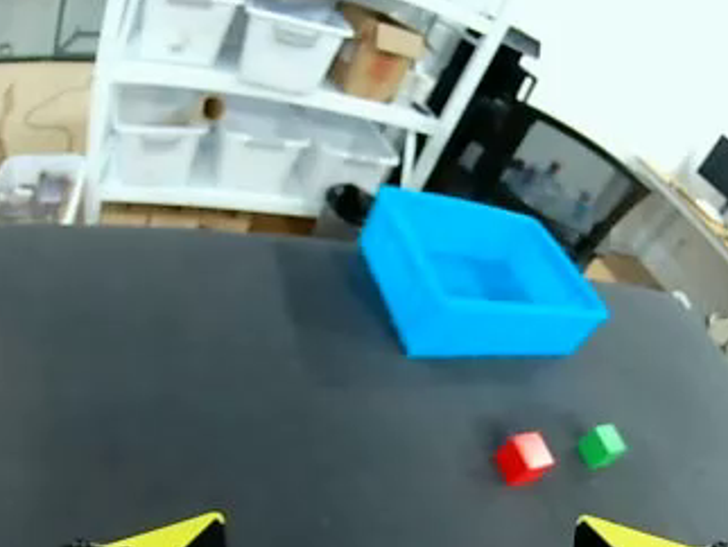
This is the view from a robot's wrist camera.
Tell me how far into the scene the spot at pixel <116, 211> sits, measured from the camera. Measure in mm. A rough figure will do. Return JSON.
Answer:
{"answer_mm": 1451}
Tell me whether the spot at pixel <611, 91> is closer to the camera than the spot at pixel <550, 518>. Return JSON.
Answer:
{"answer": false}
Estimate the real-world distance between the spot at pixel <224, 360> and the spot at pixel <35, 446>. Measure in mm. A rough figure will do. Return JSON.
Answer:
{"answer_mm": 147}
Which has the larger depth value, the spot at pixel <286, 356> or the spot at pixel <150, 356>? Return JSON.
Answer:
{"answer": "spot at pixel <286, 356>"}
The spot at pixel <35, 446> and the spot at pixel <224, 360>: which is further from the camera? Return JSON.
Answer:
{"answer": "spot at pixel <224, 360>"}
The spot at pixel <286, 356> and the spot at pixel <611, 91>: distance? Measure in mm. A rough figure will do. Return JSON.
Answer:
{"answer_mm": 2642}
